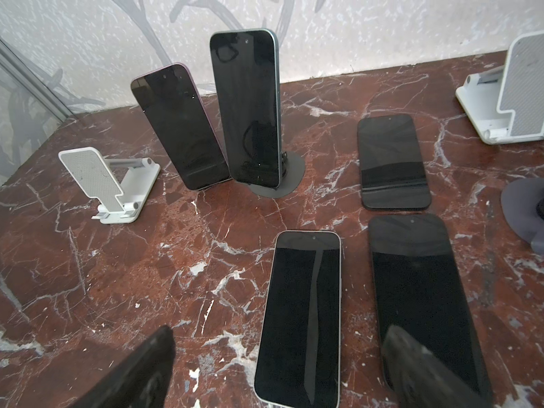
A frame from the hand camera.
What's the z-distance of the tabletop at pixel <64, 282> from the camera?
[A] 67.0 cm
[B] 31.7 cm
[B] 31.7 cm
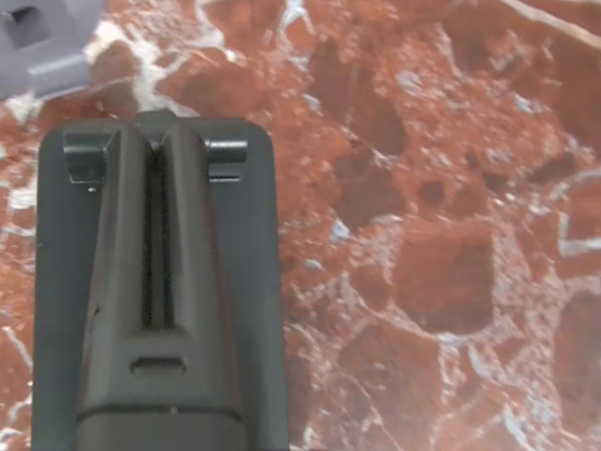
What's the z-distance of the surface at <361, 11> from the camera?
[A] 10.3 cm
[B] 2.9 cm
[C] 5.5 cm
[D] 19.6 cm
[D] 19.6 cm
